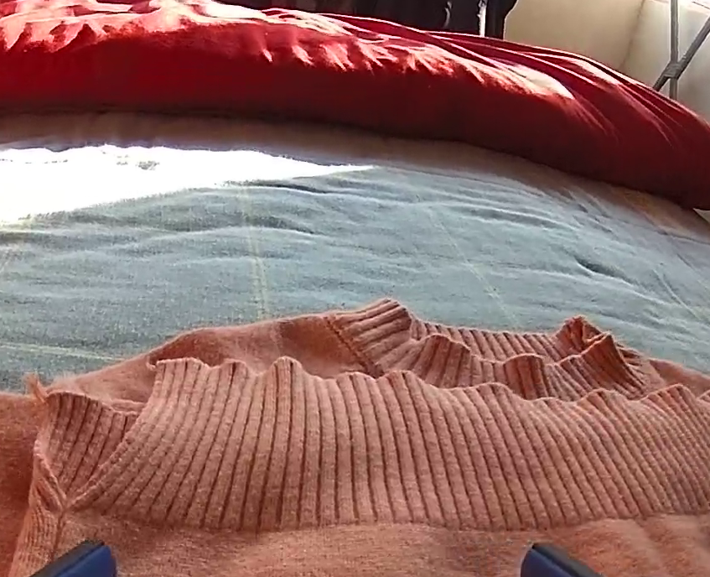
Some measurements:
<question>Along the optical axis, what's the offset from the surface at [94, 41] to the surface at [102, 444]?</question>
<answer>About -0.383 metres.</answer>
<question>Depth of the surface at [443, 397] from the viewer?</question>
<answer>Somewhere near 0.278 metres.</answer>
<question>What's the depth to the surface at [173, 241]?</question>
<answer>I'd say 0.411 metres.</answer>
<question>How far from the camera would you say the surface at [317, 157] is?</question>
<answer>Estimated at 0.622 metres.</answer>
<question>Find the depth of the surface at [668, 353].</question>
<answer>Estimated at 0.435 metres.</answer>
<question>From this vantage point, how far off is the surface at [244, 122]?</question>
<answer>0.692 metres or so.</answer>
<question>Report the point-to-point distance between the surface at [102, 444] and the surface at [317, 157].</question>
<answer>I get 0.449 metres.</answer>
